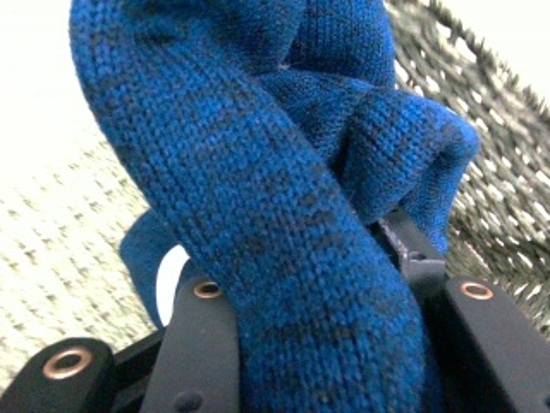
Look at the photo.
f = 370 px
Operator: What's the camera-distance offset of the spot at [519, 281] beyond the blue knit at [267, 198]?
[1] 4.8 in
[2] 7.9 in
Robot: 1
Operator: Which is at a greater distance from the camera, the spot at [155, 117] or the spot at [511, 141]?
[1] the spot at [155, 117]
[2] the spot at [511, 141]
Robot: 2
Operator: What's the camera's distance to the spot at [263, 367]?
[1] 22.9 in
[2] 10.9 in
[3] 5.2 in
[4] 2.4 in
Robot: 4
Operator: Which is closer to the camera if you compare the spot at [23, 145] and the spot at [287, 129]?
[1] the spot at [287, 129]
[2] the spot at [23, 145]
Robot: 1
